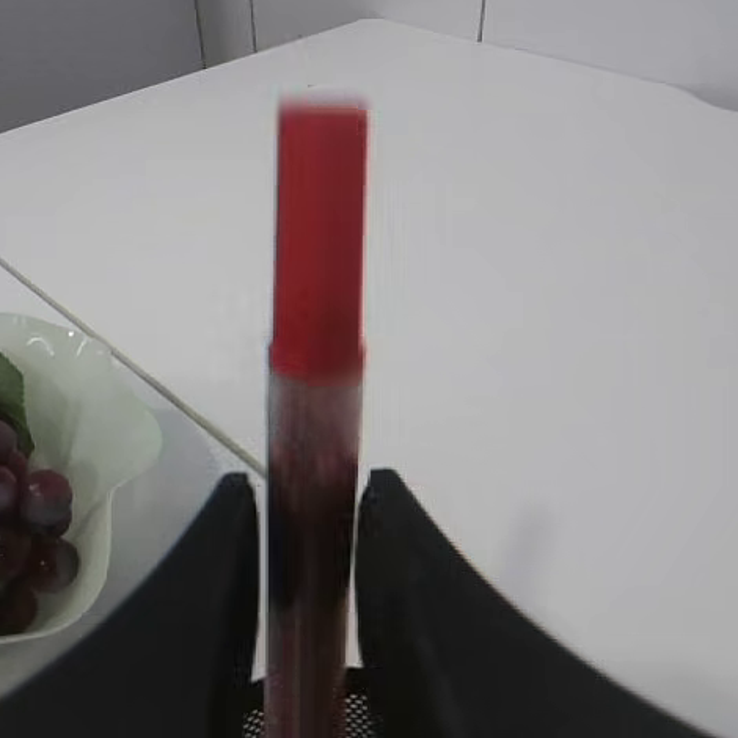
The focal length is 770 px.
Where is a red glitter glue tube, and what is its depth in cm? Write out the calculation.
Position in the image: (316, 352)
Edge pixels: (269, 420), (359, 423)
Size in pixels = √((359 − 269)² + (423 − 420)²) = 90 px
Physical size ≈ 1.2 cm
Distance from the camera = focal length × physical size / size in pixels = 770 × 1.2 / 90 = 10.3 cm
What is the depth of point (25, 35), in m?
1.049
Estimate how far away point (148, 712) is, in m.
0.063
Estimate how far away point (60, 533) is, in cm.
27.7
